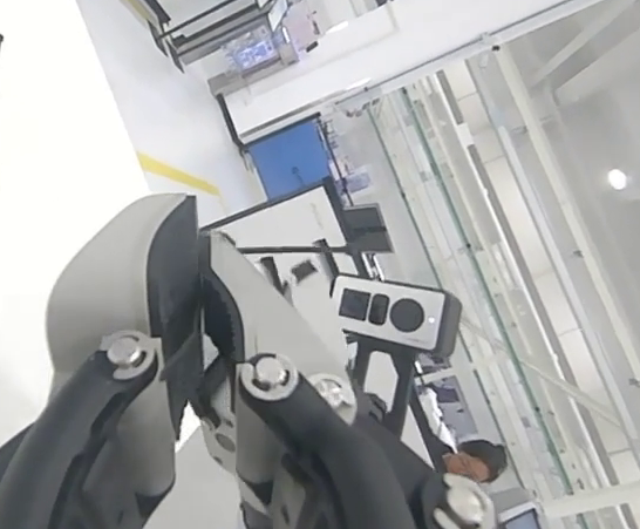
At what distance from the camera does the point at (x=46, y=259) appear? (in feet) 1.2 feet
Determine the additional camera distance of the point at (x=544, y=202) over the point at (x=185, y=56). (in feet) 4.1 feet
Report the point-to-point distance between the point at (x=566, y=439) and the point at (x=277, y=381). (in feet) 19.6 feet
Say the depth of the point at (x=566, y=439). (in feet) 17.9 feet
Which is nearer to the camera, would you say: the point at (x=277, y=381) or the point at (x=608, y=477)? the point at (x=277, y=381)
